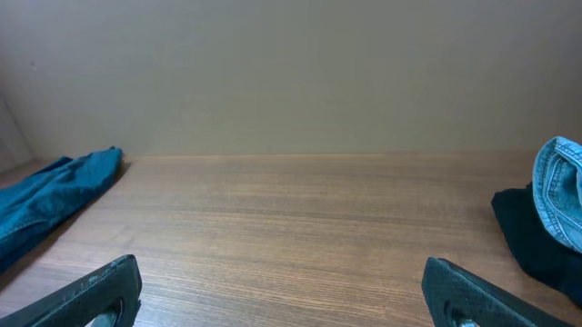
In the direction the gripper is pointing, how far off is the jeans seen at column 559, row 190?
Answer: ~7 in
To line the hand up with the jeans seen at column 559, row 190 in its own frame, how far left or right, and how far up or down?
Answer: Right 11 in and down 3 in
